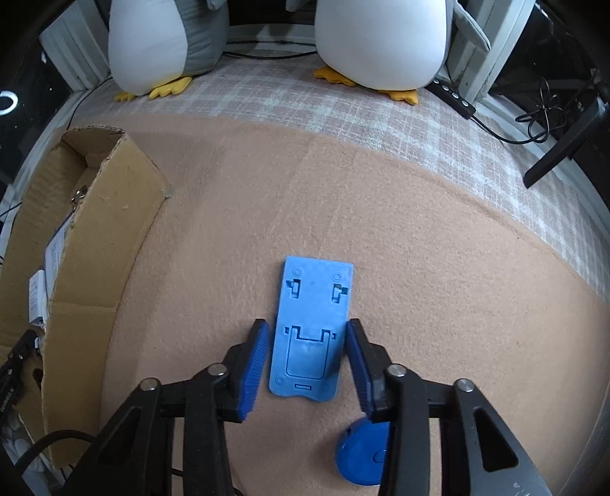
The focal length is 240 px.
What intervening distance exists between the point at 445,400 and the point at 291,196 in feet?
0.449

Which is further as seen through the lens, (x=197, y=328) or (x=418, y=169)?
(x=418, y=169)

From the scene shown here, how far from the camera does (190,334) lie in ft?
0.413

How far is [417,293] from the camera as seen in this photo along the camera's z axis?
13.0 centimetres

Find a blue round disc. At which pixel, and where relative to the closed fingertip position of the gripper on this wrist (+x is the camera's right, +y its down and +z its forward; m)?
(360, 458), offset (0.029, 0.068, -0.036)

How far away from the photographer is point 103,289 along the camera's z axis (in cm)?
10.7

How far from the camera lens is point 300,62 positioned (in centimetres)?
19.6

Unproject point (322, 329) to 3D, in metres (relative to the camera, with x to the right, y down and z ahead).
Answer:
(0.008, 0.033, 0.116)

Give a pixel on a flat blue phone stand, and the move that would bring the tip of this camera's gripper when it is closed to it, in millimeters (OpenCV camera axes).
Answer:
(311, 328), offset (1, -4, -13)

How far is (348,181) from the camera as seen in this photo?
14.9cm

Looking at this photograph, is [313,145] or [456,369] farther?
[313,145]

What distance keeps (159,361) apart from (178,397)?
8.1 centimetres

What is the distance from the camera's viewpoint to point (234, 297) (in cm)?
13.1

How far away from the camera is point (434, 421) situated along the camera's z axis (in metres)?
0.109

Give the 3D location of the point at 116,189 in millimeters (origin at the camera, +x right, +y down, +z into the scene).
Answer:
(-108, -43, 96)

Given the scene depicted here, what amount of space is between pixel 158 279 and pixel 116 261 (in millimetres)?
32

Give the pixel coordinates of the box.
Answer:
(88, 244)

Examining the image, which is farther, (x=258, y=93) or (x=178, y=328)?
(x=258, y=93)

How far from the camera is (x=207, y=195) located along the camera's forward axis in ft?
0.486

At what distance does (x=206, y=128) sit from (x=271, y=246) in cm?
12.9
